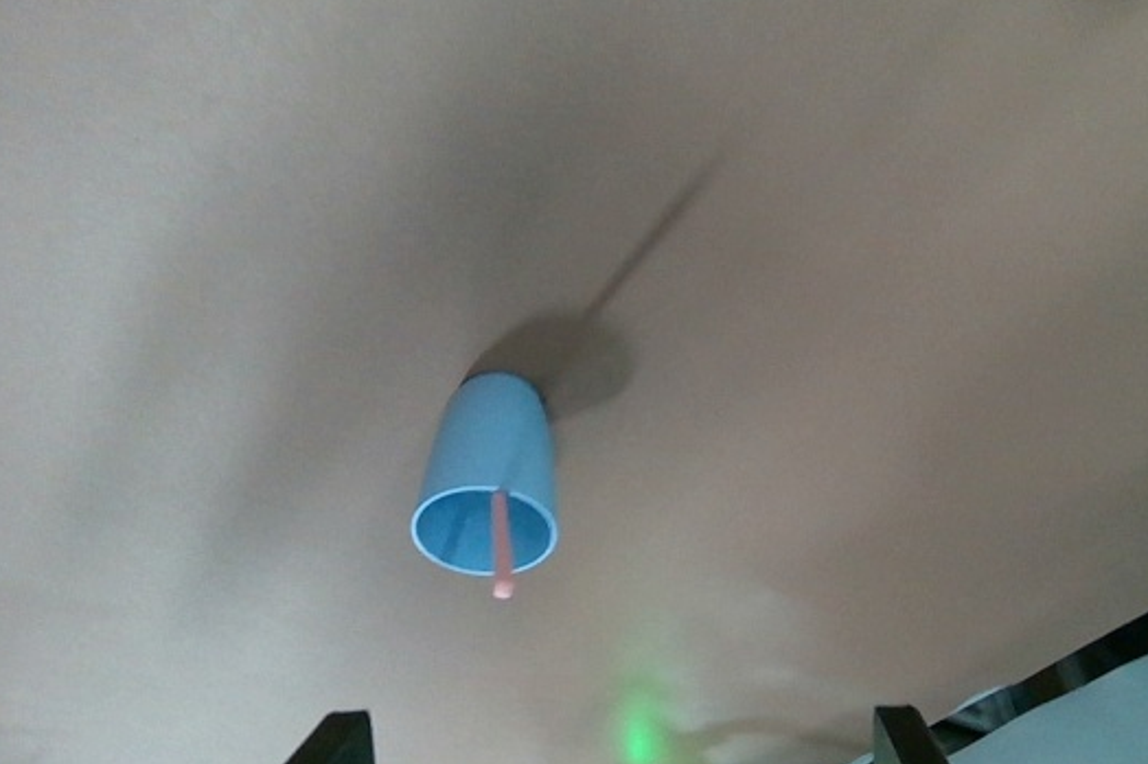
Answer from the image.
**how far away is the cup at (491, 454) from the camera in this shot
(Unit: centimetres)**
45 cm

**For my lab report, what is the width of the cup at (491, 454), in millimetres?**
70 mm

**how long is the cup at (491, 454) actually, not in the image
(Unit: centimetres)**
12 cm

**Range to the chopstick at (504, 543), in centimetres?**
43 cm

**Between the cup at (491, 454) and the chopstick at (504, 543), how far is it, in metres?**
0.05 m

